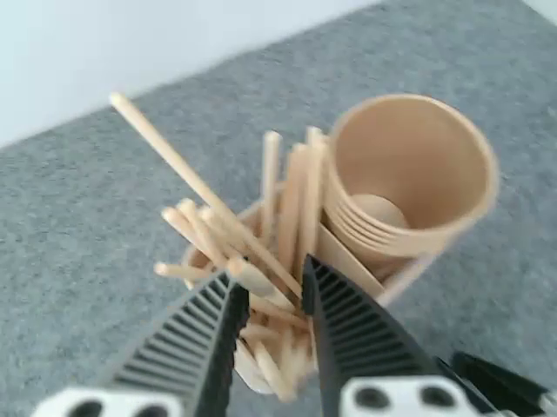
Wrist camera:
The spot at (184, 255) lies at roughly 13.3 in from the camera.
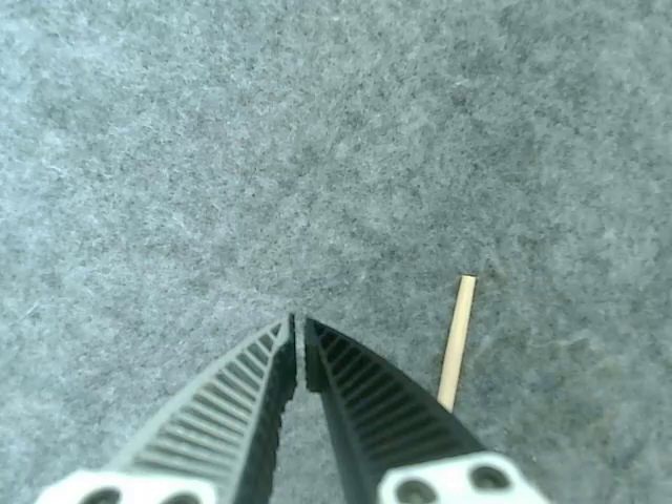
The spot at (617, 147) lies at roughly 6.4 in from the camera.
